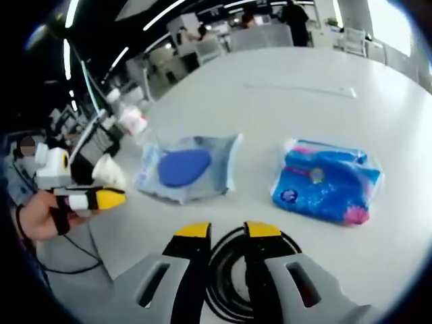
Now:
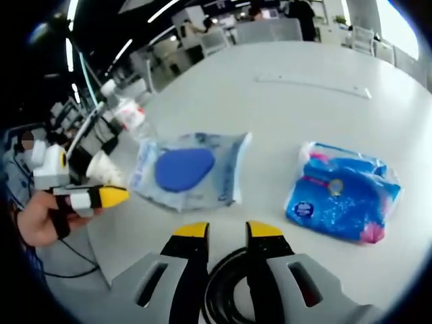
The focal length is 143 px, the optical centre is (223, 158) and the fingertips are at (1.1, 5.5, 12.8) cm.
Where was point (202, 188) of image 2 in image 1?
[200, 182]
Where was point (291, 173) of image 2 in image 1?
[275, 165]
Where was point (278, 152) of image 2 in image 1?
[265, 149]
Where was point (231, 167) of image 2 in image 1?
[225, 163]
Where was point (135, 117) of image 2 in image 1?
[139, 122]
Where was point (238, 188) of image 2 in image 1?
[231, 180]
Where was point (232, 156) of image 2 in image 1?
[226, 154]
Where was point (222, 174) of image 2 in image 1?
[218, 169]
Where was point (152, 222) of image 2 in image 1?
[156, 215]
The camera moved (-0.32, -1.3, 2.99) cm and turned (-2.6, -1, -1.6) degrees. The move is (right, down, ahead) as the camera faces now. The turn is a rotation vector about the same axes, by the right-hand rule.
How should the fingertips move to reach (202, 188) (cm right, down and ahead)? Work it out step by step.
In image 1: (200, 182)
Lens distortion: small
Without the rotation = (200, 182) rotated by (2.6, 1, 1.6) degrees = (202, 175)
Shift in y = 175 - 188 = -13 px
Pixels from centre = 175 - 158 = 17 px
Depth = (focal length · move down - pixels from centre · move ahead) / shift = (143 · (-1.3) - 17 · 2.99) / (-13) = (-185.9 - 50.83) / (-13) = -236.73 / (-13) = 18.2 cm
Right of the camera ≈ -2.7 cm
Down from the camera ≈ 4.0 cm
From the fingertips = (right, down, depth) - fingertips = (-2.7, 4.0, 18.2) - (1.1, 5.5, 12.8) = (-3.8, -1.5, 5.4) cm
Between the fingers? no
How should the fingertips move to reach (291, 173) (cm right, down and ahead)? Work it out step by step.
In image 1: (275, 165)
Lens distortion: small
Without the rotation = (275, 165) rotated by (2.6, 1, 1.6) degrees = (278, 160)
Shift in x = 278 - 291 = -13 px
Pixels from centre = 278 - 223 = 55 px
Depth = (focal length · move right - pixels from centre · move ahead) / shift = (143 · (-0.32) - 55 · 2.99) / (-13) = (-45.76 - 164.45) / (-13) = -210.21 / (-13) = 16.2 cm
Right of the camera ≈ 8.5 cm
Down from the camera ≈ 1.9 cm
From the fingertips = (right, down, depth) - fingertips = (8.5, 1.9, 16.2) - (1.1, 5.5, 12.8) = (7.4, -3.6, 3.4) cm
Between the fingers? no
